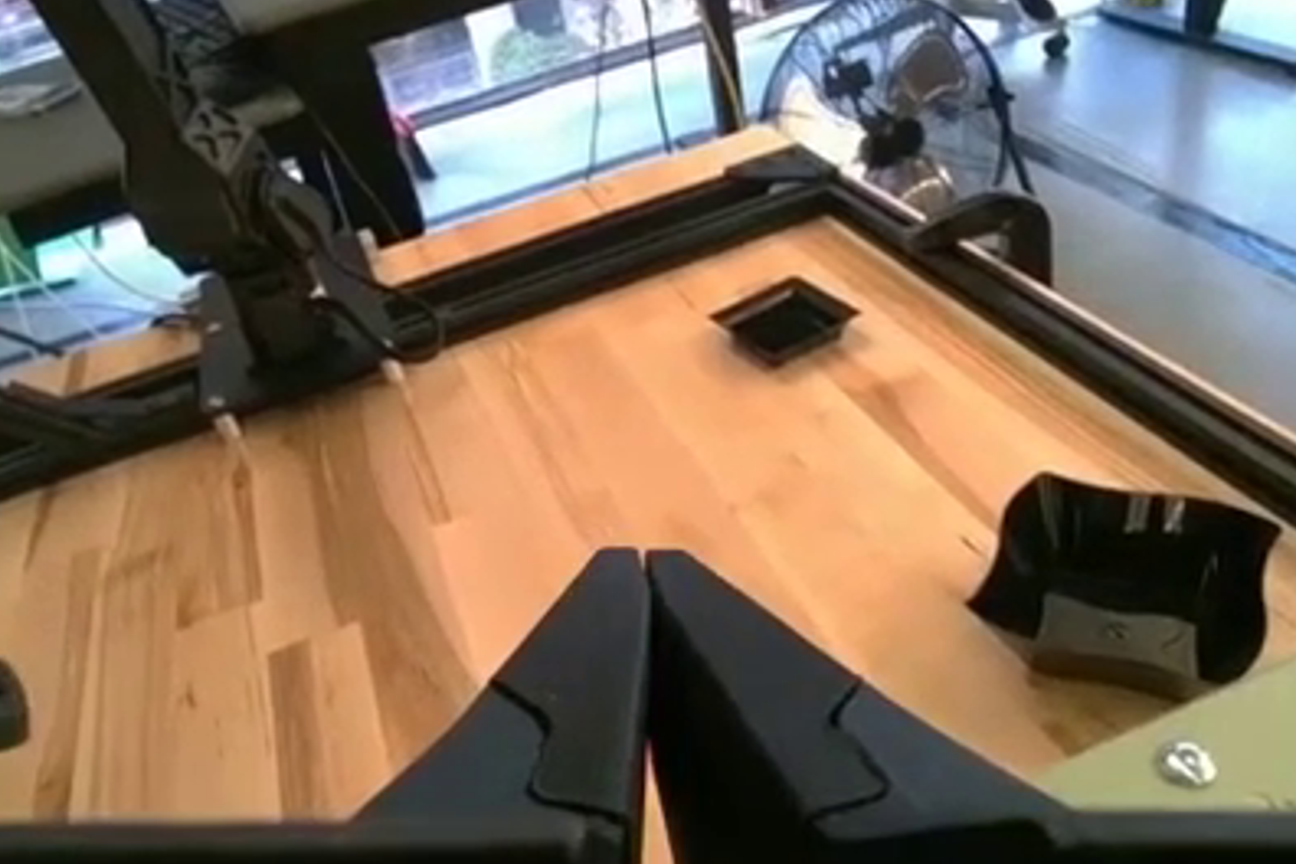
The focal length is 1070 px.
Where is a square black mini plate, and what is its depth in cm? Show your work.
Location: (783, 322)
Edges: (736, 342), (835, 299)
Size in the image = √((835 - 736)² + (342 - 299)²) = 108 px
True size ≈ 6.4 cm
Distance from the camera = focal length · true size / size in the image = 1070 · 6.4 / 108 = 63.4 cm
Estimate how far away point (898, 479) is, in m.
0.488
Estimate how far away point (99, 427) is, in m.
0.647
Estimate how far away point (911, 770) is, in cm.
6.2
